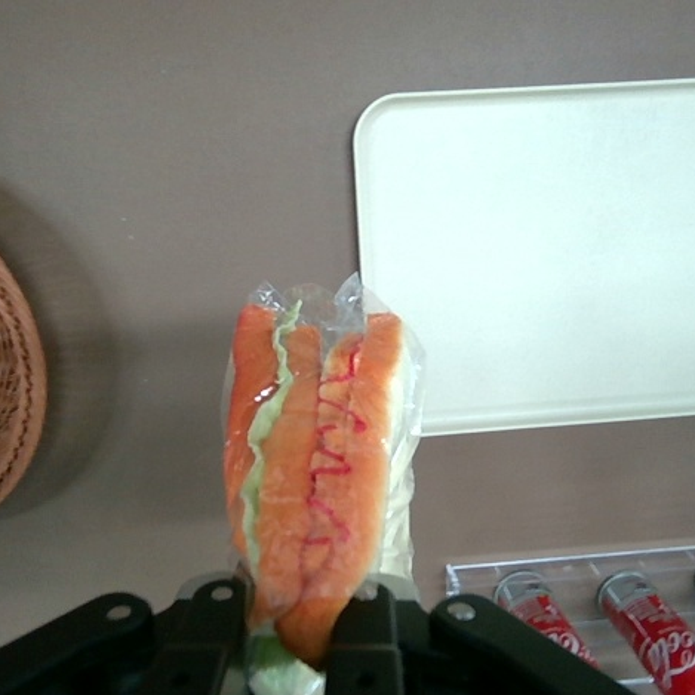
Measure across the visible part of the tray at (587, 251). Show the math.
Physical size ≈ 26.8 cm
Edges: (586, 86), (604, 421)
Size in the image = √((604 − 586)² + (421 − 86)²) = 335 px
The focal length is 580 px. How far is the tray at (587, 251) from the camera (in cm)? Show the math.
Distance = focal length × physical size / size in the image = 580 × 26.8 / 335 = 46.4 cm
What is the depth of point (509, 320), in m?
0.470
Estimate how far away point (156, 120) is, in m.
0.419
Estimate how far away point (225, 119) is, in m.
0.422
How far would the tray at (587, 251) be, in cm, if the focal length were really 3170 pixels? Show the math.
Distance = focal length × physical size / size in the image = 3170 × 26.8 / 335 = 253.6 cm
